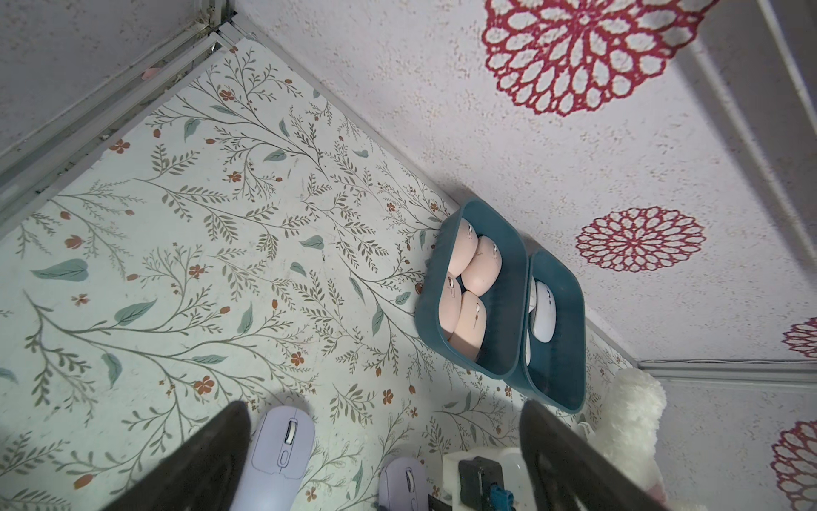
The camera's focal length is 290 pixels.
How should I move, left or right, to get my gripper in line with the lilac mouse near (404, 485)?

right

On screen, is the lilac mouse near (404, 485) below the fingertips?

yes

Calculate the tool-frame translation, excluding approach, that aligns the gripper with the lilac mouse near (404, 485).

right by 19 mm, down by 288 mm

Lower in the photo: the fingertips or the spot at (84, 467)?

the spot at (84, 467)

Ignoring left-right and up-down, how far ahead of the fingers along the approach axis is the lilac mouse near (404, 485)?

120 mm

